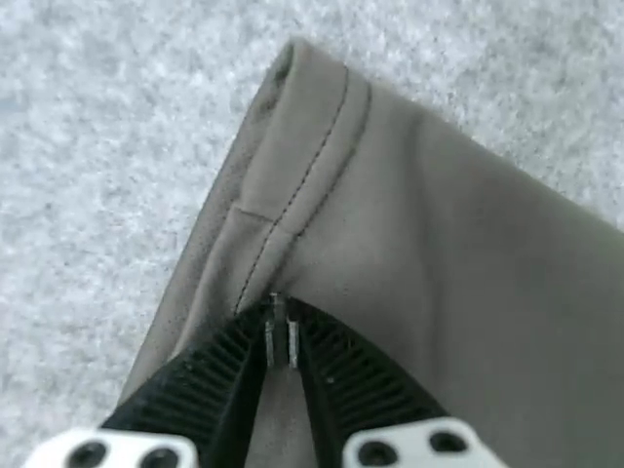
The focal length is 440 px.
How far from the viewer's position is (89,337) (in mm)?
115

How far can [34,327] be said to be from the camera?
0.371ft

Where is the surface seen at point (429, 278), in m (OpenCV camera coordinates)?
(0.034, 0.013, 0.118)

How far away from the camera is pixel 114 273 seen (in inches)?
4.44

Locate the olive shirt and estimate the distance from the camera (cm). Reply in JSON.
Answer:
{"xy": [429, 224], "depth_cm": 11.6}

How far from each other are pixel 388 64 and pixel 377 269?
0.05 metres

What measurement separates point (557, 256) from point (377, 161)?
0.186 ft

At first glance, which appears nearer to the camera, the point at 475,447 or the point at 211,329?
the point at 475,447

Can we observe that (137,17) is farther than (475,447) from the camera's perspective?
Yes

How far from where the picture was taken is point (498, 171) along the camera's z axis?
116 millimetres

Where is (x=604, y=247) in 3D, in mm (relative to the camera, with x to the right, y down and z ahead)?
(83, 5, 122)

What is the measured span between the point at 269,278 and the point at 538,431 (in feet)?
0.30

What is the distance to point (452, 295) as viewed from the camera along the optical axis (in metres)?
0.12

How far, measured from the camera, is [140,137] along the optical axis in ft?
0.35

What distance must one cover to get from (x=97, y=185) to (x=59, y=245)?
0.058 ft

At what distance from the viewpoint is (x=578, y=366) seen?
12.7cm

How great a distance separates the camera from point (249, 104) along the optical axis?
10.9cm
